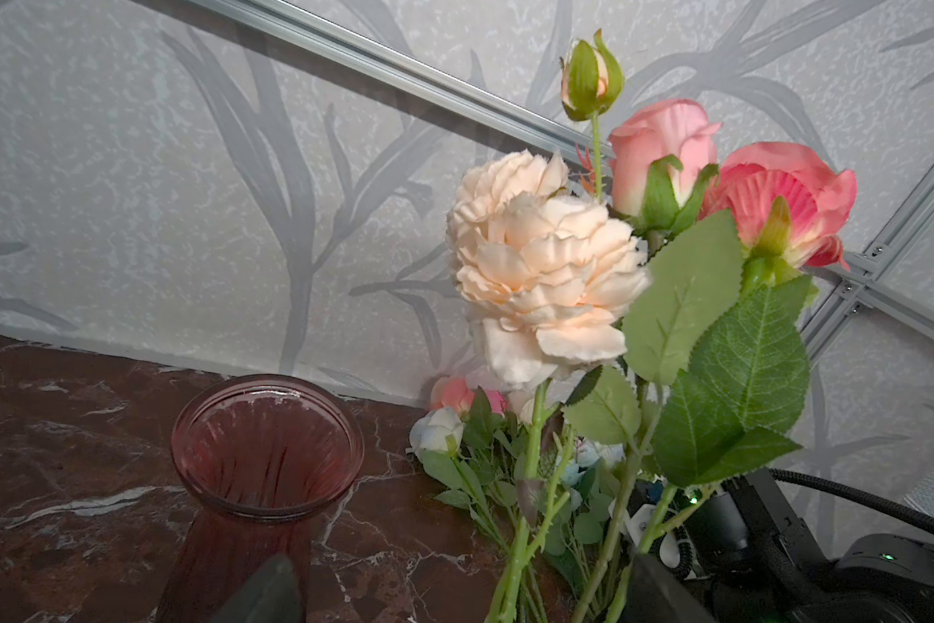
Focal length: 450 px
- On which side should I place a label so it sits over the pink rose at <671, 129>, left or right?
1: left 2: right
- 2
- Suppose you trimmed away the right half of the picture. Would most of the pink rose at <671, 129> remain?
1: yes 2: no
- 2
